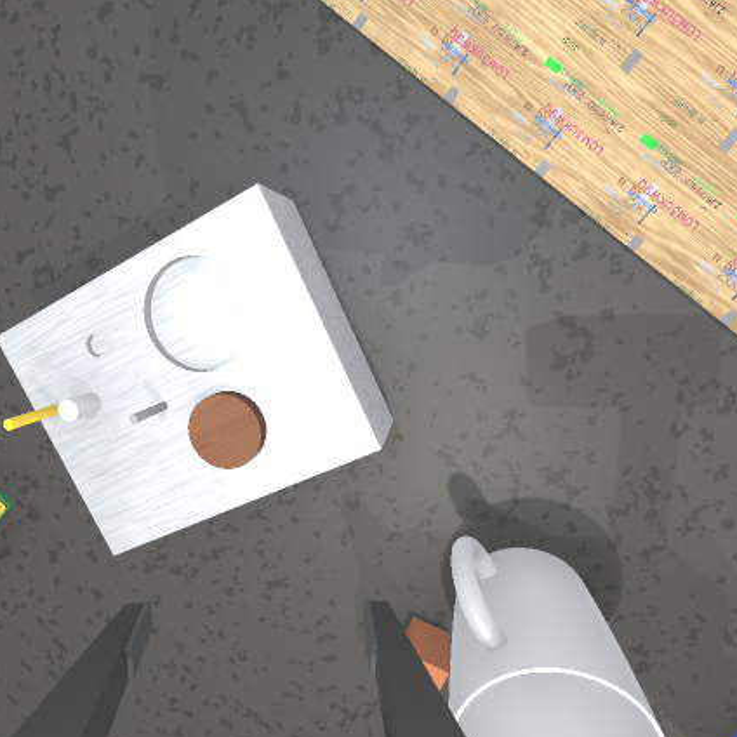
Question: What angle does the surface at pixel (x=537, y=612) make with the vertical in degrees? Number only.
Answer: 2

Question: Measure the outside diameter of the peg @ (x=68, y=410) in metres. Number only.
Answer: 0.01

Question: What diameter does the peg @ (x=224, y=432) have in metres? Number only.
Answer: 0.04

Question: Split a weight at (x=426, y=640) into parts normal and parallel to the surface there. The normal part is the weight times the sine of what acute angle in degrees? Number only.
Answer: 0

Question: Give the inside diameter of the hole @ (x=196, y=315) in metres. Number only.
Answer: 0.05

